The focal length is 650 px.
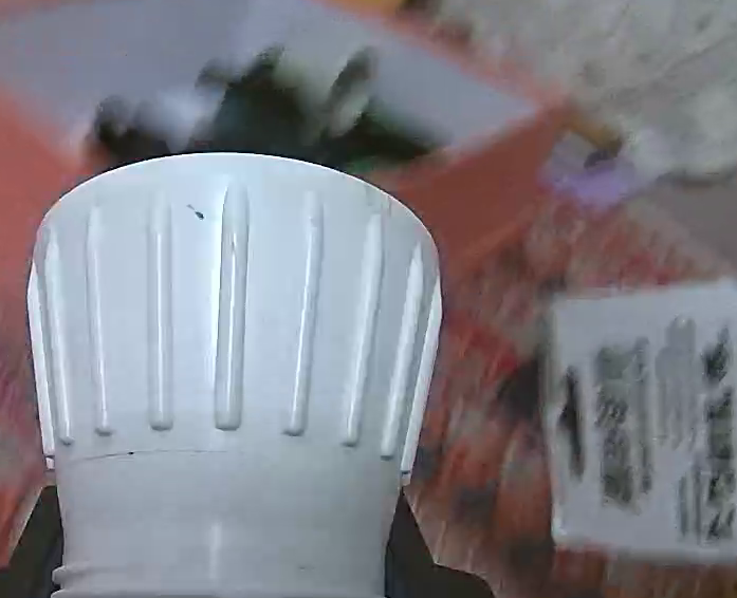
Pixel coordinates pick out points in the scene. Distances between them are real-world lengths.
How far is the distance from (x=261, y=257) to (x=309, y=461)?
2.7 cm

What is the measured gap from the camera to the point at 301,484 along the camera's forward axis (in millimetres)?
82

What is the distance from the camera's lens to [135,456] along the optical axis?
3.12 inches

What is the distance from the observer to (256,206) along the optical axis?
0.268ft

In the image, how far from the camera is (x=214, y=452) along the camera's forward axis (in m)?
0.079

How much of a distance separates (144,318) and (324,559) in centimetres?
3.9

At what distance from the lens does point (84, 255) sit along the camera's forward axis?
8.3 cm

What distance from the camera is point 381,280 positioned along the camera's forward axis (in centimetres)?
9.0

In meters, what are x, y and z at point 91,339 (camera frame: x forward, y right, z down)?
(0.081, -0.036, 0.005)

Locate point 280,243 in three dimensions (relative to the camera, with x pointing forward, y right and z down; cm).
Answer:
(8.2, -1.1, -0.7)

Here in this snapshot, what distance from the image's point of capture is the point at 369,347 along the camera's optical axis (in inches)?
3.50

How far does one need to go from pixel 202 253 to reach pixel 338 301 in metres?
0.019

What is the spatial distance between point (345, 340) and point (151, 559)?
0.038 meters

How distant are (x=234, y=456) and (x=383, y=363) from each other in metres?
0.024

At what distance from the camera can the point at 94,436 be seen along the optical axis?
81 mm

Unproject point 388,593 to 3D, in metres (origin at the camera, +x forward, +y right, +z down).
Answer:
(0.086, 0.004, 0.040)

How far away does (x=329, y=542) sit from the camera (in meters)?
0.082

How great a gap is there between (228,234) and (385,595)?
53 millimetres
